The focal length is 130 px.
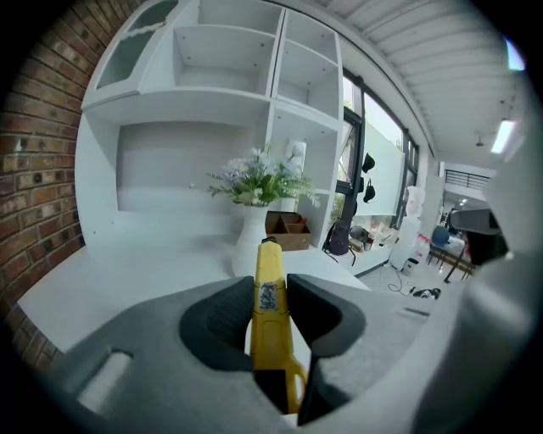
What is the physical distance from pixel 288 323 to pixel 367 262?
5.976ft

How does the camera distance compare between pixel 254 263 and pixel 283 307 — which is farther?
pixel 254 263

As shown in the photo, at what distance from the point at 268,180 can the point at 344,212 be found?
4.851ft

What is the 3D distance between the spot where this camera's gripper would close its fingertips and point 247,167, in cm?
18.0

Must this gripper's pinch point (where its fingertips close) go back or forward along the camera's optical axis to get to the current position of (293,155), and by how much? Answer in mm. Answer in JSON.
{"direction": "forward", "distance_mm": 98}

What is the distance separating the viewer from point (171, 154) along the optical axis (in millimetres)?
483

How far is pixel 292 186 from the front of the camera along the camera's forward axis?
239mm

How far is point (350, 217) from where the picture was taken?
4.484 feet

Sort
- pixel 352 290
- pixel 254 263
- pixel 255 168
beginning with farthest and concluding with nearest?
pixel 254 263, pixel 255 168, pixel 352 290

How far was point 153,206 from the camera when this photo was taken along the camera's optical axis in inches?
20.12

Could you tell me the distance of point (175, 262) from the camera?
1.077ft

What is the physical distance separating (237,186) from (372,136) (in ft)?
6.795

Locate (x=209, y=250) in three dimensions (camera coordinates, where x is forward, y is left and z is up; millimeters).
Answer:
(429, 217, -134)

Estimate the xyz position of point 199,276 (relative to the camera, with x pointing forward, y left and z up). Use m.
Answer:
(0.300, 0.189, -0.171)

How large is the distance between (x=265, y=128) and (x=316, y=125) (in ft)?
0.637

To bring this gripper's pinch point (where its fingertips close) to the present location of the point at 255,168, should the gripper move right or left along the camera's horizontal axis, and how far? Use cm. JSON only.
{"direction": "left", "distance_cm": 3.3}

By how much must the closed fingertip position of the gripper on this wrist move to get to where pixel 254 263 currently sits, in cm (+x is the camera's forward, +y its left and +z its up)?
(17.8, 4.3, -6.3)

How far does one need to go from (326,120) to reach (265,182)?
37.4 cm

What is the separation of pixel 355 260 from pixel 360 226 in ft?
1.577

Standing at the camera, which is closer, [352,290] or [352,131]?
[352,290]

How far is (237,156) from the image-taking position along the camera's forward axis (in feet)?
1.933

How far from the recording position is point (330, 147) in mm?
441

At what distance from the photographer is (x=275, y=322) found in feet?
0.253

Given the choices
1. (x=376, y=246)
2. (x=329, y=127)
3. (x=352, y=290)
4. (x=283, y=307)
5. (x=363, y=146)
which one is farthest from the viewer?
(x=376, y=246)

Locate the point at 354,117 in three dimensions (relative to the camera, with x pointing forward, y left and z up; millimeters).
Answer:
(1054, -924, 1060)

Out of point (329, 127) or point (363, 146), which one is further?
point (363, 146)

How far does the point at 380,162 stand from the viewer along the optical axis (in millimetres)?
1467
